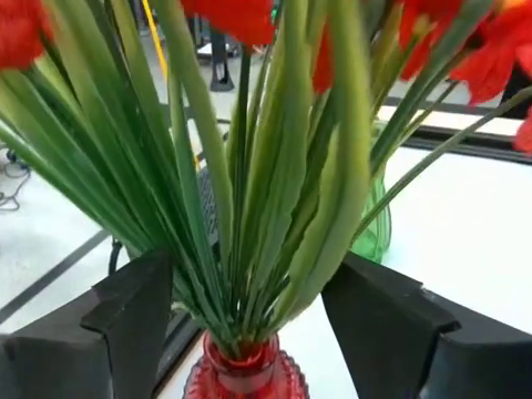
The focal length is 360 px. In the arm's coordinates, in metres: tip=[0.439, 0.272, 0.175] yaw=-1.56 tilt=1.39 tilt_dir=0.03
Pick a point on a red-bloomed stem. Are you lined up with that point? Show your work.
Red-bloomed stem: at (233, 222)
Spot straight below the gripper: below the picture
Offset right in the picture ≈ -0.003 m
Offset up in the picture ≈ -0.011 m, after correcting for the viewing angle (in raw pixels, the point is above the landing spot)
Picture right, in the arm's axes = (cos(yaw), sin(yaw)) = (cos(-1.56), sin(-1.56)) = (0.011, -1.000)
Picture up, in the arm's axes = (-sin(yaw), cos(yaw)) = (1.000, 0.011)
Move = offset right × picture right + offset up × picture up = -0.003 × (0.011, -1.000) + (-0.011) × (1.000, 0.011) = (-0.011, 0.003) m
Target = tip + move = (0.439, 0.272) + (-0.011, 0.003) = (0.428, 0.275) m
Length of the move = √((-0.011)² + 0.003²) = 0.011 m
Lined up (within 0.02 m)? 0.011 < 0.02, so yes
